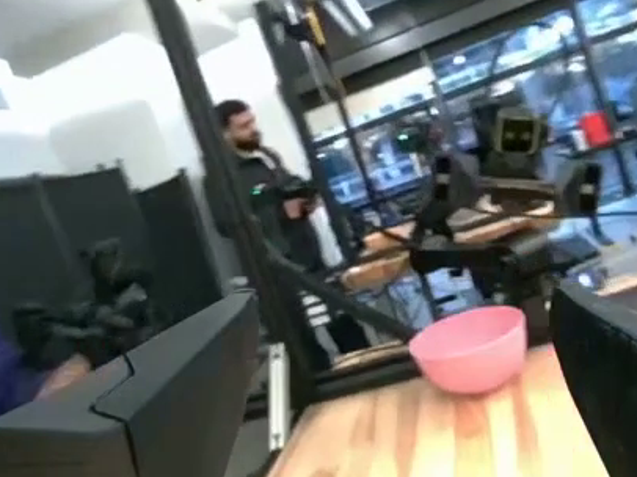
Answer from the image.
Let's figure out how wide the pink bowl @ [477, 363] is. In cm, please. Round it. 13 cm
